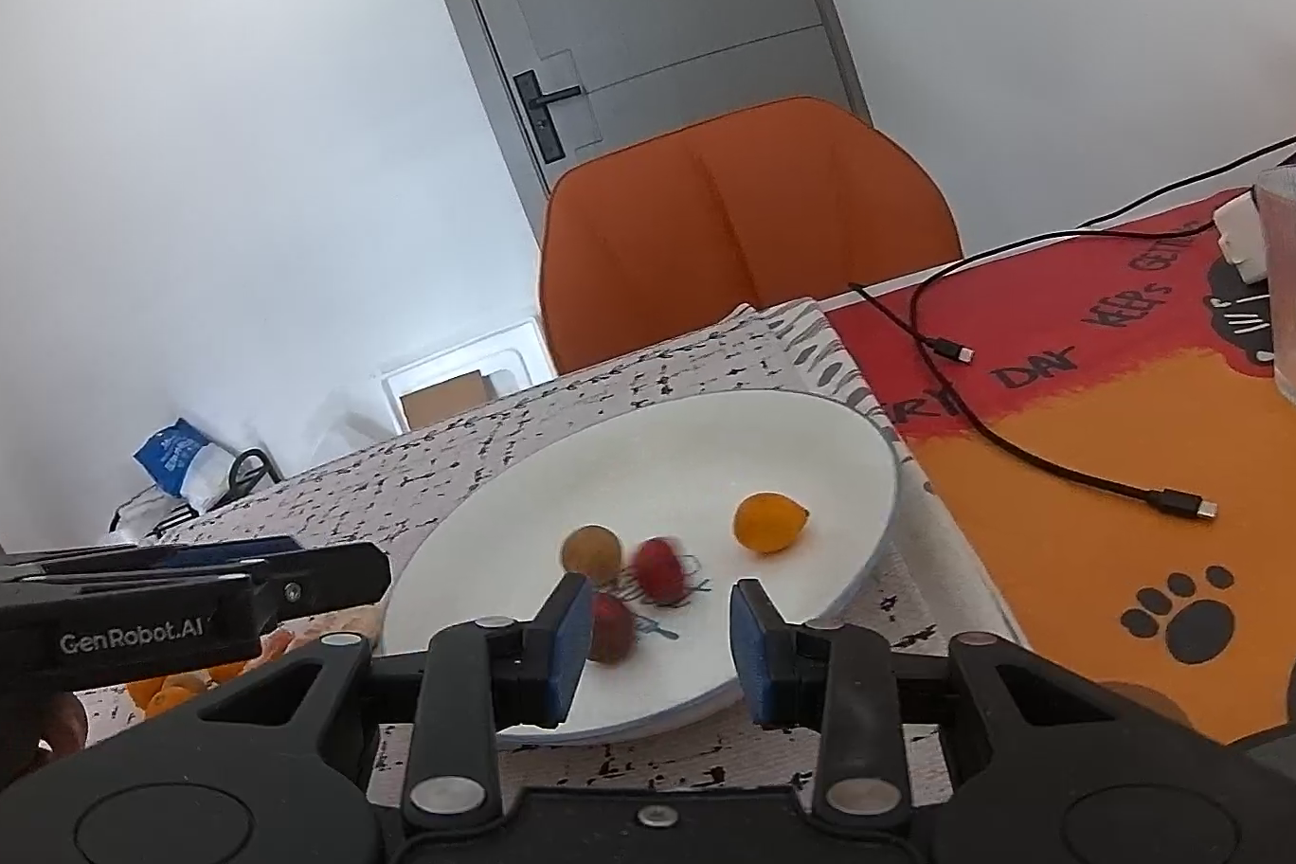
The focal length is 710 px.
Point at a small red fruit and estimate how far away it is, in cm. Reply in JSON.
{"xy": [656, 565], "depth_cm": 26.0}
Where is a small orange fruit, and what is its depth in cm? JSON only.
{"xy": [766, 526], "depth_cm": 26.5}
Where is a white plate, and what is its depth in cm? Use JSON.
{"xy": [661, 470], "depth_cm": 33.5}
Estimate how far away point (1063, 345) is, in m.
0.353
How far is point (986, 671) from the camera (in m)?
0.078
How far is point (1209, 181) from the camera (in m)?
0.564
